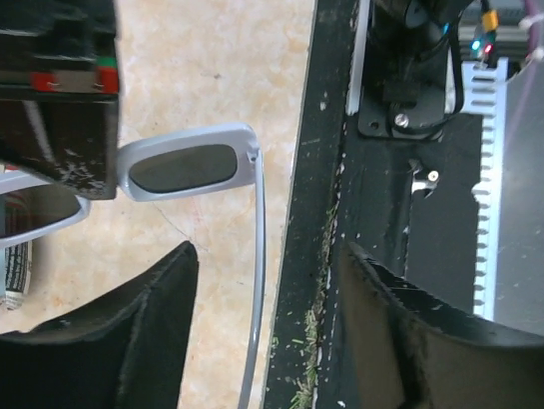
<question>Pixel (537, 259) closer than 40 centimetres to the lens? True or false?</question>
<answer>true</answer>
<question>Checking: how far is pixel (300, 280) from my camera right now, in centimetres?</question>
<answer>33.6 centimetres</answer>
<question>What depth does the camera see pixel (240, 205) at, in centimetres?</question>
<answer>35.2 centimetres</answer>
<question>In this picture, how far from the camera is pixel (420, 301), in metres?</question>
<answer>0.091 metres</answer>
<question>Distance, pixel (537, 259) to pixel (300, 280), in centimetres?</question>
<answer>18.6 centimetres</answer>
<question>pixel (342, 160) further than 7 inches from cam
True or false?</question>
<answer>true</answer>
